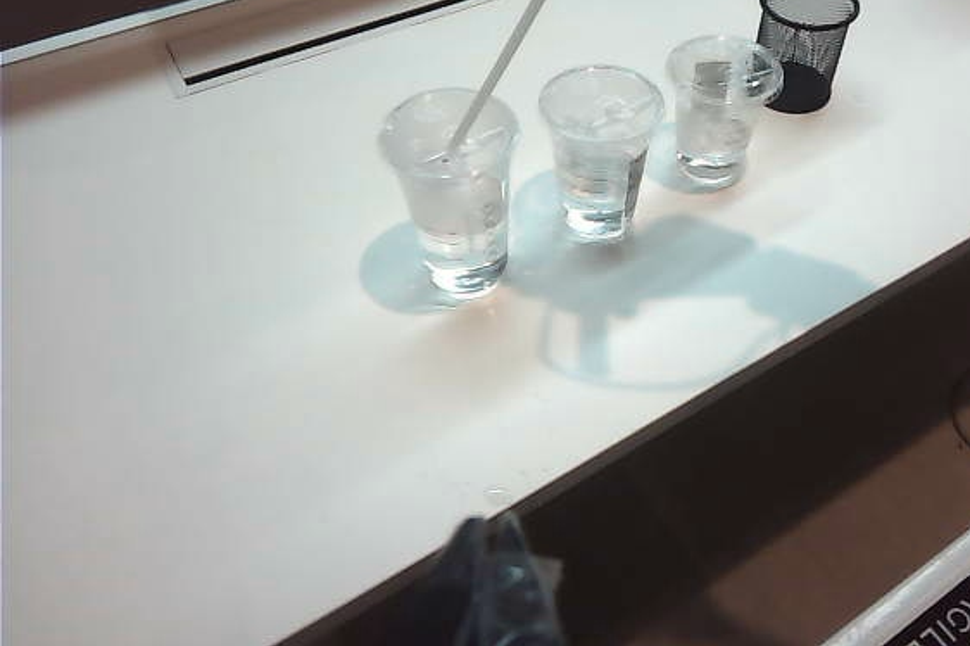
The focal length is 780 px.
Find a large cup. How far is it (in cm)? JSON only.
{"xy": [458, 194], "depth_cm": 52.9}
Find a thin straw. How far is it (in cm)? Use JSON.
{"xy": [470, 120], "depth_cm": 53.9}
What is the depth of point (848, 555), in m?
1.365
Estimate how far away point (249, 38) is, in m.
0.866
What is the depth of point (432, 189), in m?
0.525
